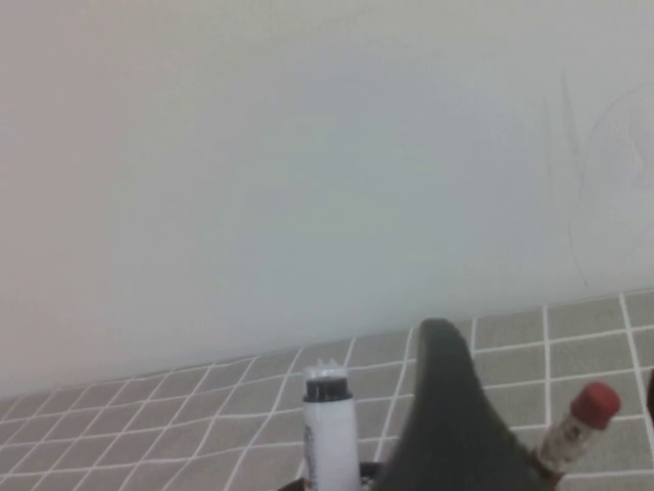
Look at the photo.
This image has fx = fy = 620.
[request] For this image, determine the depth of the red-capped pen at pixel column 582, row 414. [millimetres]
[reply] Roughly 115 mm.
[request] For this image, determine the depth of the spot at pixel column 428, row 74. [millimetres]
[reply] Roughly 411 mm.
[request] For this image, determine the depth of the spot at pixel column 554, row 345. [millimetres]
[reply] Roughly 410 mm.
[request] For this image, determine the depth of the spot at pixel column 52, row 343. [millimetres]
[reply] Roughly 628 mm.
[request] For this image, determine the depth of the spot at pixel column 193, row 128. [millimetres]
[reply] Roughly 479 mm.
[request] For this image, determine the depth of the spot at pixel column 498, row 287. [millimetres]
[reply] Roughly 462 mm.
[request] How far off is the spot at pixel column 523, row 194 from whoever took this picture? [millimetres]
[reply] Roughly 427 mm.
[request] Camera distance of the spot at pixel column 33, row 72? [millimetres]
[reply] Roughly 500 mm.
